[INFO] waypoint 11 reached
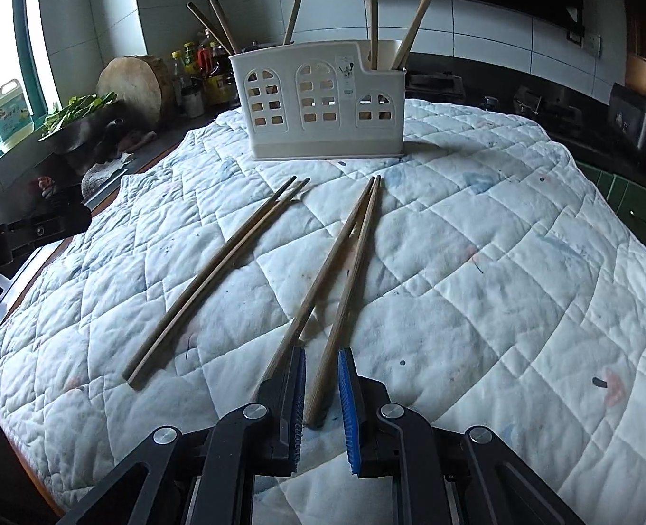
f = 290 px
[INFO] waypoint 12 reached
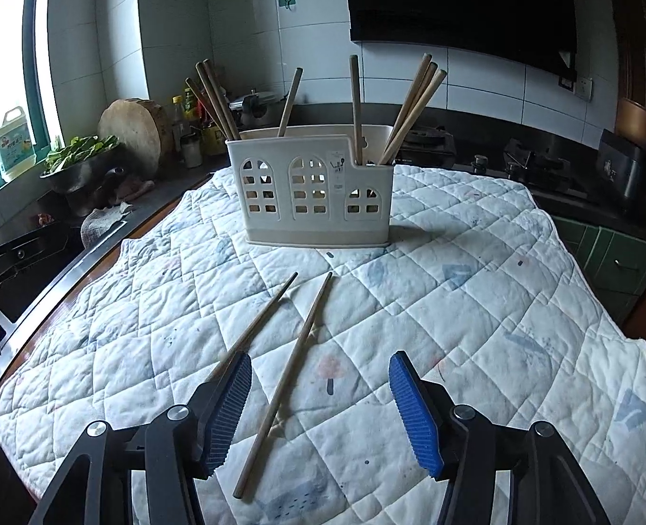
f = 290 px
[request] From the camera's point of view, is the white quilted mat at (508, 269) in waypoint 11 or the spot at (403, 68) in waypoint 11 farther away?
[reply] The spot at (403, 68) in waypoint 11.
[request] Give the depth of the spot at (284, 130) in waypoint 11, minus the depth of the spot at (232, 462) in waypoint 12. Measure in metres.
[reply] 0.158 meters.
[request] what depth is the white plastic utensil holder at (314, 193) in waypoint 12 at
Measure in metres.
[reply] 0.335 meters.
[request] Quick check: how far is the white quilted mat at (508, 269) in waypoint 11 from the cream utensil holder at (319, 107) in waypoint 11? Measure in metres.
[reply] 0.250 meters.
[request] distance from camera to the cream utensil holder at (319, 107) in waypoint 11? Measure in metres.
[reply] 0.294 meters.
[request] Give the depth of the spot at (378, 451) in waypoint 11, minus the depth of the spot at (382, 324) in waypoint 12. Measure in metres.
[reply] -0.199 meters.
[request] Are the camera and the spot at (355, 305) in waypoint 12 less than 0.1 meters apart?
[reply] No.
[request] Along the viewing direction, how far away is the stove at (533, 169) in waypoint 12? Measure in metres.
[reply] 0.709 meters.
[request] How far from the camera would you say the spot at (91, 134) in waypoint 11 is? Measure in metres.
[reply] 0.570 meters.
